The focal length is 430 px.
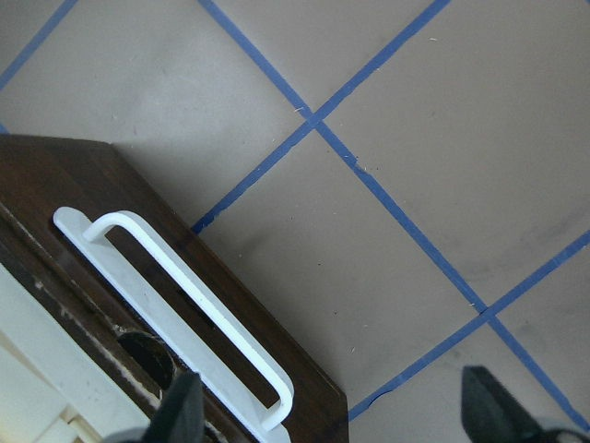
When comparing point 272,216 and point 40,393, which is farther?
point 272,216

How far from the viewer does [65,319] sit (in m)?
0.21

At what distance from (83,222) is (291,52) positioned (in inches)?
9.16

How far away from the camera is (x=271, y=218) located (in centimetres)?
40.9

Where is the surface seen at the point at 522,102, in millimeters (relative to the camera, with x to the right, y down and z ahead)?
(196, -104, 370)

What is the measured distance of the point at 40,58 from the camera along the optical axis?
41.1cm

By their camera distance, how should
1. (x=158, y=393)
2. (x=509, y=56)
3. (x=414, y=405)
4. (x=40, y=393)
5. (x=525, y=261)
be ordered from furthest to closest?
(x=414, y=405), (x=525, y=261), (x=509, y=56), (x=158, y=393), (x=40, y=393)

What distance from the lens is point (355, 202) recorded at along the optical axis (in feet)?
1.31

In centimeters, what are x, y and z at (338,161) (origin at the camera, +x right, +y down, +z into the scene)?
(3.9, -5.6, 39.4)

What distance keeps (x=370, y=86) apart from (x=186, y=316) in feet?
0.82

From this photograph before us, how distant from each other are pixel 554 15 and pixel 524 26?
25mm

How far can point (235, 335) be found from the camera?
26.0 cm

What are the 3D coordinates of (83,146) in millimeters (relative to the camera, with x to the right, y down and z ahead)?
(-179, -65, 359)

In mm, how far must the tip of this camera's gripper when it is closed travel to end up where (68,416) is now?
118

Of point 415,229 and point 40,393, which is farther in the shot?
point 415,229

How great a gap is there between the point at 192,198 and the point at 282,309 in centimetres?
13.9

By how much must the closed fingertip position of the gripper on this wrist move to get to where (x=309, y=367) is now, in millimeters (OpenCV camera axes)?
(0, 78, 243)

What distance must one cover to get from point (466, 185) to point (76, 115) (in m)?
0.37

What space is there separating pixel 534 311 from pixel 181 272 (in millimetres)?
325

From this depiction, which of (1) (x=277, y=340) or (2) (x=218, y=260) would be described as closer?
(1) (x=277, y=340)

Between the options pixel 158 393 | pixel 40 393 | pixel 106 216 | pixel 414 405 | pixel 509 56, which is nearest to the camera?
pixel 40 393

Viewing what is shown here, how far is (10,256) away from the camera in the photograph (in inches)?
8.40

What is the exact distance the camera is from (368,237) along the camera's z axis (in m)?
0.40

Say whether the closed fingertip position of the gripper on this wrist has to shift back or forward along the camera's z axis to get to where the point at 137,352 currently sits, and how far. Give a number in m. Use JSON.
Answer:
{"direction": "forward", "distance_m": 0.073}

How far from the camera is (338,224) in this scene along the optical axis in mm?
403

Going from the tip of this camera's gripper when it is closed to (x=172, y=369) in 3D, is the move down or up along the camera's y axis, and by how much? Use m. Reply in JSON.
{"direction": "down", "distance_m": 0.026}

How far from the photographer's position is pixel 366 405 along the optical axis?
0.43 metres
